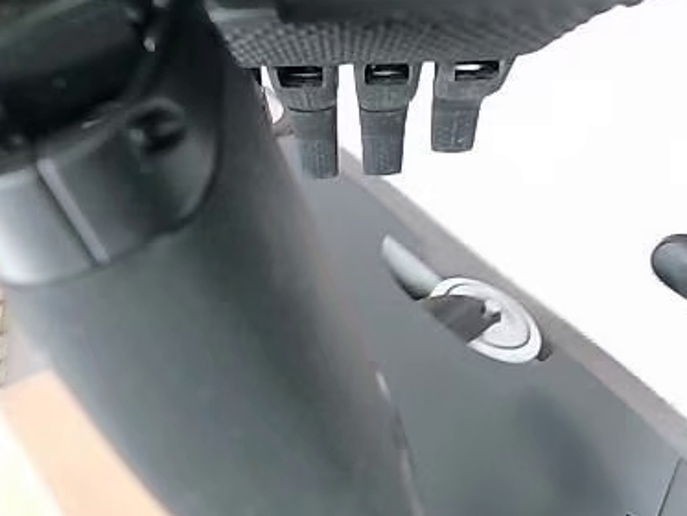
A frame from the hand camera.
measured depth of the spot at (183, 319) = 0.065 meters
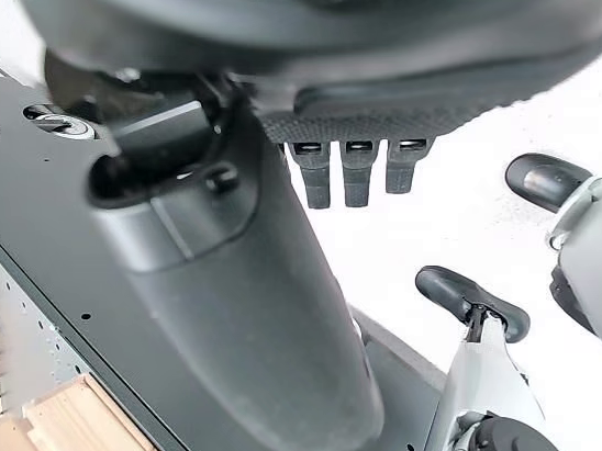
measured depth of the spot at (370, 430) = 0.095 meters
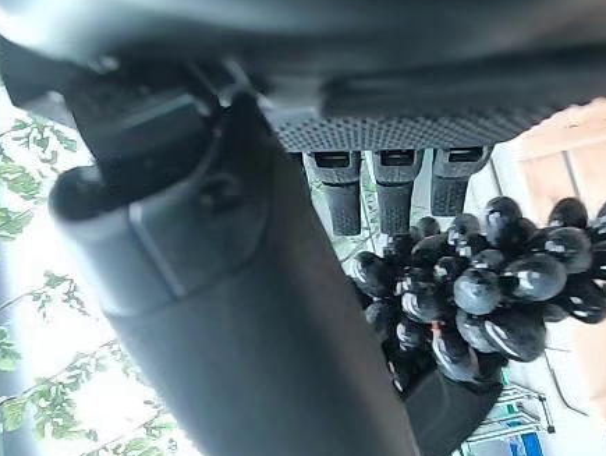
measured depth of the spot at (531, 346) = 0.137 meters
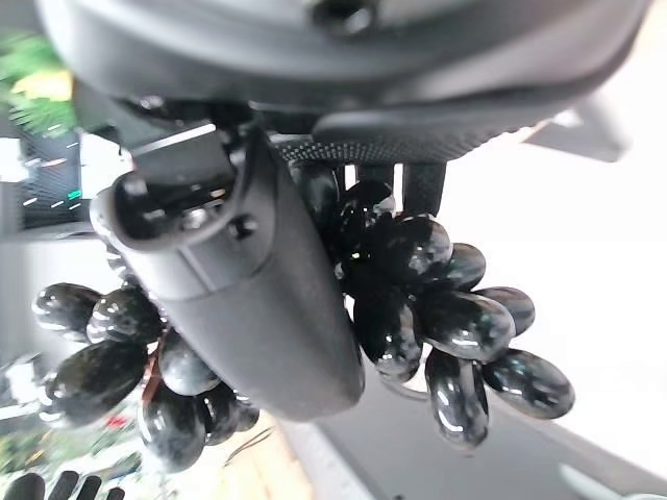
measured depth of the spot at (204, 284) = 0.057 meters
